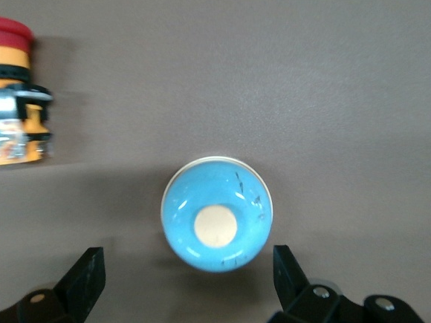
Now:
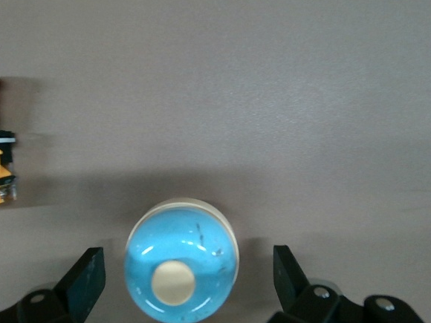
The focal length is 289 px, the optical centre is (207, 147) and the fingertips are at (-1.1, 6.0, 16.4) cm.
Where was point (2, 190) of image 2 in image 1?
[40, 146]
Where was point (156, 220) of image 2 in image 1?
[191, 173]
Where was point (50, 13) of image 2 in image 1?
out of view
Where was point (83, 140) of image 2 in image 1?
[115, 99]
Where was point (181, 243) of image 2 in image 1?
[222, 189]
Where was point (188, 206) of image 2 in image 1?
[223, 159]
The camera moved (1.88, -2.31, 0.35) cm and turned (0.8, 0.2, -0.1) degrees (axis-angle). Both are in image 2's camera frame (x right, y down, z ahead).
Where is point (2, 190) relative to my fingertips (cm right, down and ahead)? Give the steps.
Same point in image 1: (40, 146)
Lens distortion: small
Corrected for the turn = (40, 146) rotated by (-0.8, -0.2, 0.1) degrees = (39, 150)
Shift in y = 150 − 190 = -40 px
Pixels from centre = 150 − 147 = 3 px
Depth = (focal length × move down − pixels from centre × move ahead) ÷ shift = (289 × (-2.31) − 3 × 0.35) ÷ (-40) = (-667.59 − 1.05) ÷ (-40) = -668.64 ÷ (-40) = 16.7 cm
Right of the camera ≈ -12.0 cm
Down from the camera ≈ 2.5 cm
From the fingertips = (right, down, depth) − fingertips = (-12.0, 2.5, 16.7) − (-1.1, 6.0, 16.4) = (-10.9, -3.5, 0.3) cm
Is that point where the fingertips would close? no
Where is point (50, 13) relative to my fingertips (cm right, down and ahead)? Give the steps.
Same point in image 1: out of view, so can't triangulate
Estimated depth ≈ 17.2 cm
Right of the camera ≈ -9.5 cm
Down from the camera ≈ -8.1 cm
From the fingertips = (right, down, depth) − fingertips = (-9.5, -8.1, 17.2) − (-1.1, 6.0, 16.4) = (-8.4, -14.1, 0.8) cm
Is that point where the fingertips would close? no
